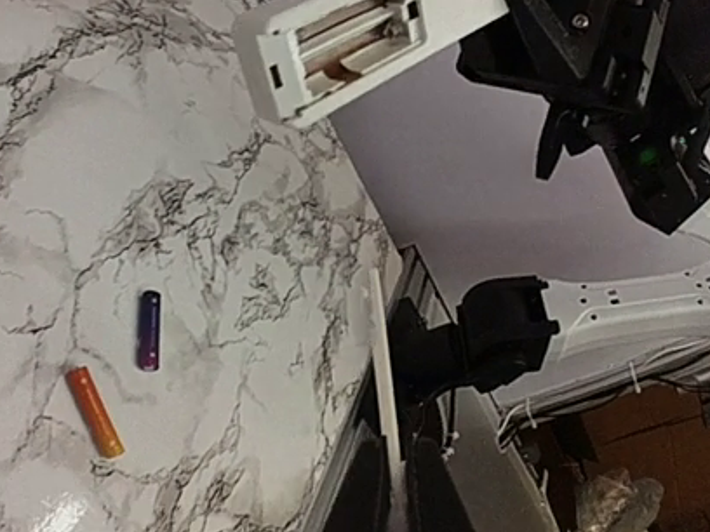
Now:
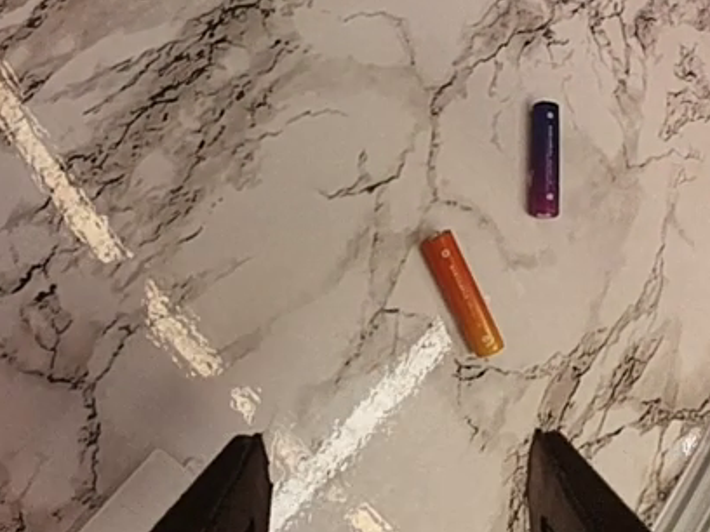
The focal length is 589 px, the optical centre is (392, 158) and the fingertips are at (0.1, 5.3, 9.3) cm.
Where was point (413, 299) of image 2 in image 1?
[61, 412]
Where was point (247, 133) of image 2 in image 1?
out of view
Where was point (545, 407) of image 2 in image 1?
[158, 506]
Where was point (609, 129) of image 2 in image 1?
[196, 317]
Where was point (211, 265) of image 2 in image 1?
out of view
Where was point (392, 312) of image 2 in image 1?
[47, 418]
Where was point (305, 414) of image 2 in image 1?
out of view
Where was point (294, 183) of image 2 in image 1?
out of view
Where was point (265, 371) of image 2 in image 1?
out of view
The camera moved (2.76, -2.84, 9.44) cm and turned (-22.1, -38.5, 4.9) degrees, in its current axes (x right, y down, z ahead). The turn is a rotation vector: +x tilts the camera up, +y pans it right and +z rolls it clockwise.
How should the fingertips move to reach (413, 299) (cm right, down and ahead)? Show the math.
In image 1: (61, 412)
Lens distortion: too large to triangulate
Estimated depth ≈ 18.1 cm
Right of the camera = (x − centre x) × depth ÷ focal length = (413 − 392) × 18.1 ÷ 589 = 0.6 cm
Down from the camera = (y − centre y) × depth ÷ focal length = (299 − 158) × 18.1 ÷ 589 = 4.3 cm
Offset = (right, down, depth) − fingertips = (0.6, 4.3, 18.1) − (0.1, 5.3, 9.3) = (0.5, -1.0, 8.8) cm
Between the fingers? no
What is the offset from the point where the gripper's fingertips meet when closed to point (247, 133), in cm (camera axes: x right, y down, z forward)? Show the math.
In image 1: out of view, so can't triangulate
Estimated depth ≈ 17.0 cm
Right of the camera = (x − centre x) × depth ÷ focal length = (247 − 392) × 17.0 ÷ 589 = -4.2 cm
Down from the camera = (y − centre y) × depth ÷ focal length = (133 − 158) × 17.0 ÷ 589 = -0.7 cm
Offset = (right, down, depth) − fingertips = (-4.2, -0.7, 17.0) − (0.1, 5.3, 9.3) = (-4.3, -6.0, 7.7) cm
Between the fingers? no
